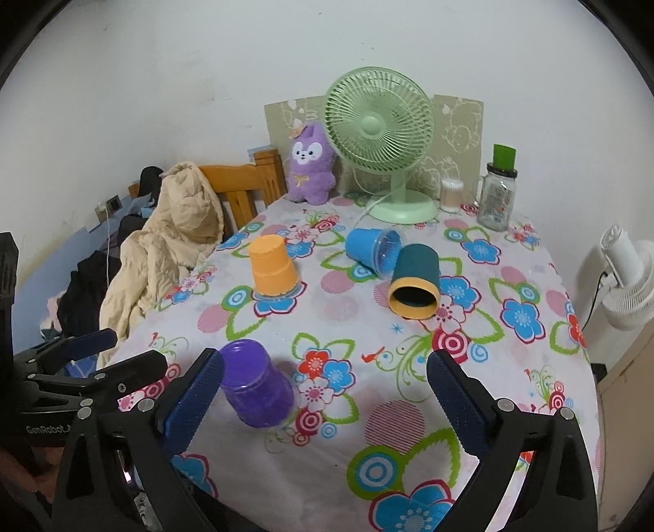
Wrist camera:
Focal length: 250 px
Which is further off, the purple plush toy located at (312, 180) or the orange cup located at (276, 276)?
The purple plush toy.

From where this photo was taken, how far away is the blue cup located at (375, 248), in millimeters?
Roughly 346 mm from the viewpoint.

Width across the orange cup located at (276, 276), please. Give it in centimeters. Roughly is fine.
About 6 cm, judging by the image.

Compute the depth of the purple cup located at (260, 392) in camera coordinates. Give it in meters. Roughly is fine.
Around 0.19 m.

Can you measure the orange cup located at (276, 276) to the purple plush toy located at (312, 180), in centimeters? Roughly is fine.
I get 35 cm.

